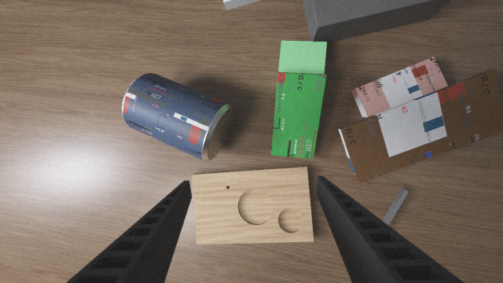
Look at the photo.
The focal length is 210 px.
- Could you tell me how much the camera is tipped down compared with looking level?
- about 82 deg
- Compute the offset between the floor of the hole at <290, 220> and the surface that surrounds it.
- about 0.2 inches
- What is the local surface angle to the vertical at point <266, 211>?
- about 89 deg
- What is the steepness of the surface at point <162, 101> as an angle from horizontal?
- about 14 deg
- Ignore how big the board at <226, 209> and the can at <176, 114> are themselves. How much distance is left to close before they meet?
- about 0.9 inches
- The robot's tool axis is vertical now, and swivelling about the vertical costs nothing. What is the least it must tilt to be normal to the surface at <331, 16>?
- about 0 deg
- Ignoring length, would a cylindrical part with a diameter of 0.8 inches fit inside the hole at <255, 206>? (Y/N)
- Y
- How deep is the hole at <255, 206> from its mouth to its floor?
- about 0.2 inches
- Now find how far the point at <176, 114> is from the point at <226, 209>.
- about 5.4 inches
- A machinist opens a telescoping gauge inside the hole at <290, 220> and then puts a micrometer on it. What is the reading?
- about 1.2 inches
